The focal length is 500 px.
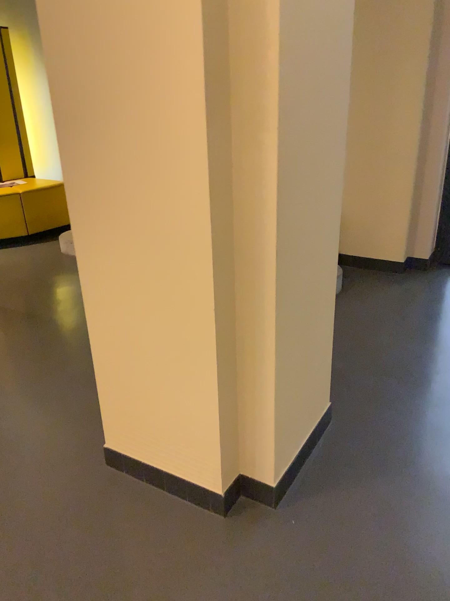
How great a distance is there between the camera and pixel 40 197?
4852 mm

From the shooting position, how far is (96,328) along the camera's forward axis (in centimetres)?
173

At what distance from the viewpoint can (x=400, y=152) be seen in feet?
11.5

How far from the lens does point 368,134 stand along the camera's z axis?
3.51 m

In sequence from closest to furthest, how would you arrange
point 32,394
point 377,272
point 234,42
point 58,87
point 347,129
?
1. point 234,42
2. point 58,87
3. point 32,394
4. point 347,129
5. point 377,272

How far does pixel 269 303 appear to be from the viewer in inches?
58.6

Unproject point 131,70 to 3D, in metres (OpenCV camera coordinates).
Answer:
(-0.24, -0.58, 1.30)

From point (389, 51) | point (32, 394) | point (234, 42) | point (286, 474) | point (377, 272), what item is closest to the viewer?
point (234, 42)

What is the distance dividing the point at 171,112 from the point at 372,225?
2806mm

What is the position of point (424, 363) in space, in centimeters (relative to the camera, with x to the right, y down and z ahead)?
(105, 37, 262)

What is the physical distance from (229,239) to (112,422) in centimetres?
88

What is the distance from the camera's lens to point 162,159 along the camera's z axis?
1.34 metres

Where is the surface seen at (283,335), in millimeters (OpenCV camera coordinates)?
(190, 133, 1592)

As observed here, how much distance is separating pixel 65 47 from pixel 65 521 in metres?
1.52

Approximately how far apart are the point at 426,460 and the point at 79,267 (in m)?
1.51

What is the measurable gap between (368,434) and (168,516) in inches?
35.6

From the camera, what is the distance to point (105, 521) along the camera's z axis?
173 cm

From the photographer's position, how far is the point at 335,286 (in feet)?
7.16

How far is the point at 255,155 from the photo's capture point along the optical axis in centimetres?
132

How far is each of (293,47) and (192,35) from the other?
28 centimetres

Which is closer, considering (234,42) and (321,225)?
(234,42)

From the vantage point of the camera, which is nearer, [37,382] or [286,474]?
[286,474]
